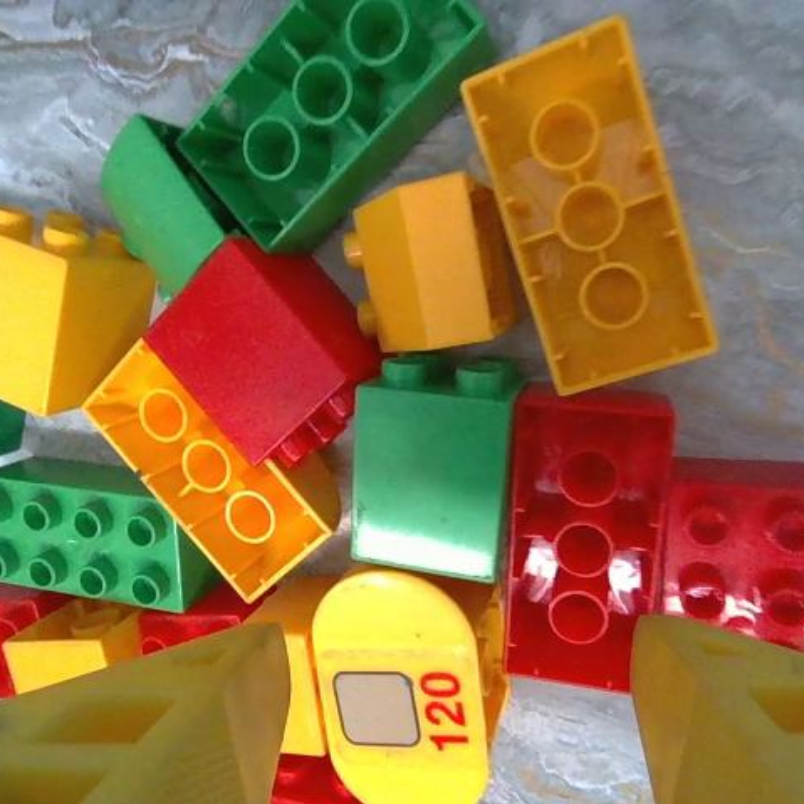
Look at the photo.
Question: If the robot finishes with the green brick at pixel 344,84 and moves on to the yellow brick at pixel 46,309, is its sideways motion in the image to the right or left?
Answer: left

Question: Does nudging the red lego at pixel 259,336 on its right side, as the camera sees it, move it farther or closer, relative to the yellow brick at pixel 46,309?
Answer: closer

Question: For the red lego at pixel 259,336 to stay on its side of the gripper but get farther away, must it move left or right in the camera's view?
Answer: left

